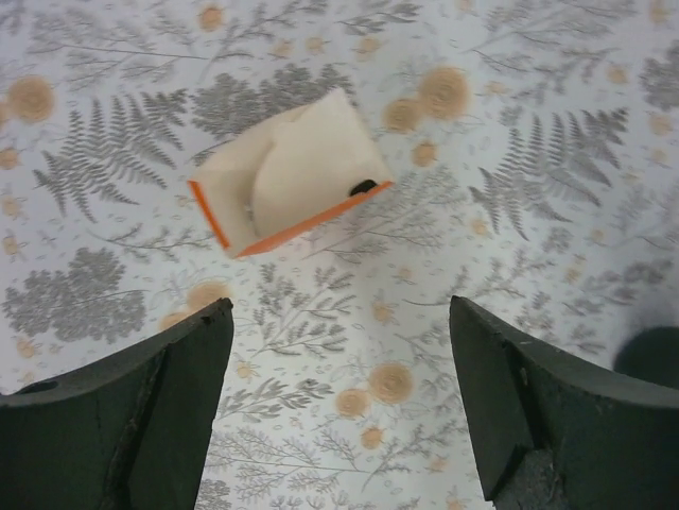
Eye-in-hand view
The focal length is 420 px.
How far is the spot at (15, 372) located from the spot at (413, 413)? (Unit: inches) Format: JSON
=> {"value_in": 14.7}
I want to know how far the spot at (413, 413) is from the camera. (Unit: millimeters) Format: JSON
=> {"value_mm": 387}
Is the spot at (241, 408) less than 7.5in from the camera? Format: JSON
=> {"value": false}
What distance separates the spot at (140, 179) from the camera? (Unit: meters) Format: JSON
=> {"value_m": 0.371}
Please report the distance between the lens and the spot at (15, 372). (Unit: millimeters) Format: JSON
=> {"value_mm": 384}
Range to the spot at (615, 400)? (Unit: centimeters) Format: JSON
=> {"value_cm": 6.1}
